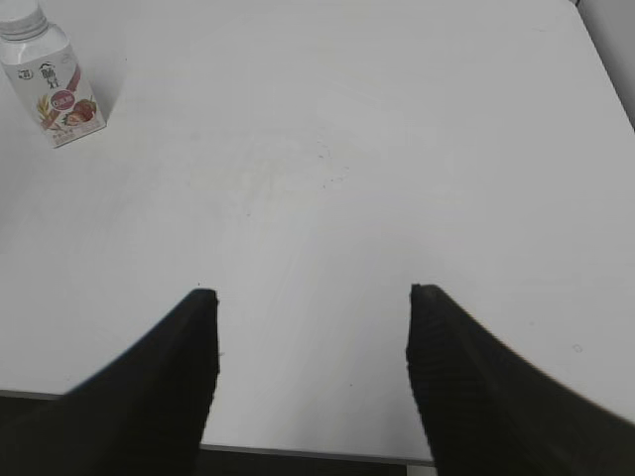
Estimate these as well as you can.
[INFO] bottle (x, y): 51,87
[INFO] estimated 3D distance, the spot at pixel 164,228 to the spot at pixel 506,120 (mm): 358
